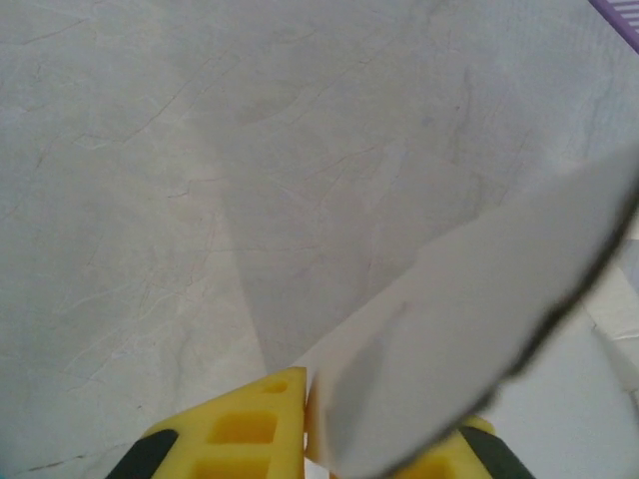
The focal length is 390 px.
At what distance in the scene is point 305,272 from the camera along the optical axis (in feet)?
0.671

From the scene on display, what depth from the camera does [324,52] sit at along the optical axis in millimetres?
261

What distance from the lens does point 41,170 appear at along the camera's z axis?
6.98 inches

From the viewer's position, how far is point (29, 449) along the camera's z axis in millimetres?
144

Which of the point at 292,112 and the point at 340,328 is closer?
the point at 340,328

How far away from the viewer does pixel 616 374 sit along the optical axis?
9.76 inches

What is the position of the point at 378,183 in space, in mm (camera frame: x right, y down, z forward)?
(40, -35, 241)

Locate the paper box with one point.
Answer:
(479,338)

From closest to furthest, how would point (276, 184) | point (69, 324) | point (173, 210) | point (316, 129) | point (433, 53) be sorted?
point (69, 324) < point (173, 210) < point (276, 184) < point (316, 129) < point (433, 53)

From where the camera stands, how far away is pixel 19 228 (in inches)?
6.57

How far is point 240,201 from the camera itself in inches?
8.09

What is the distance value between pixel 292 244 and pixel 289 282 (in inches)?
0.81

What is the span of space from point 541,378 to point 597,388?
4.5cm

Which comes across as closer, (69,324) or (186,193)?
(69,324)

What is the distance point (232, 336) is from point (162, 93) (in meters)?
0.135

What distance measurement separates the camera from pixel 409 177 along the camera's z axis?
0.250 m

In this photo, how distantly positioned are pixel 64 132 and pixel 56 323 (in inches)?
3.60

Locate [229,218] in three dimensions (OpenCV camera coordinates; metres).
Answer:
(-0.043, -0.012, 0.200)
